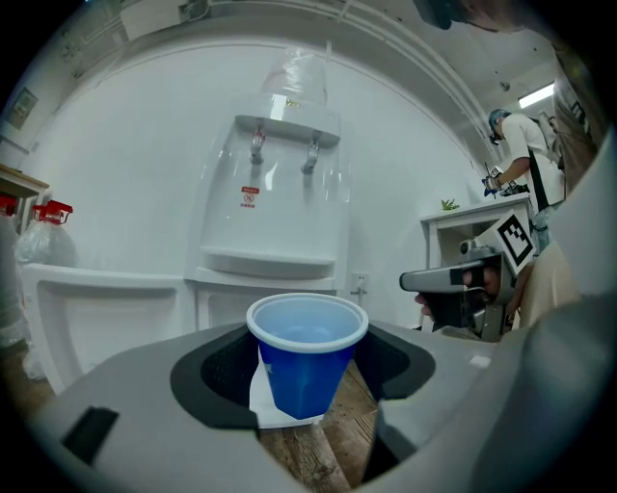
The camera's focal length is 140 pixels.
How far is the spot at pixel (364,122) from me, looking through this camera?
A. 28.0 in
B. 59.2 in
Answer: A
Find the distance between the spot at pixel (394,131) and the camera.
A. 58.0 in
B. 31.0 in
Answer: B
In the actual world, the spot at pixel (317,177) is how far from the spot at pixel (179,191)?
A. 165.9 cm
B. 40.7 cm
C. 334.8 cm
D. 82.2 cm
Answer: B
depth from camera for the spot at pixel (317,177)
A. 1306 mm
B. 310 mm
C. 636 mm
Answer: B
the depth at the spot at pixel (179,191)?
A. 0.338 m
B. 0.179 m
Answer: A
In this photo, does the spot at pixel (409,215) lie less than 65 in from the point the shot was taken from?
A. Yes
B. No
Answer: A
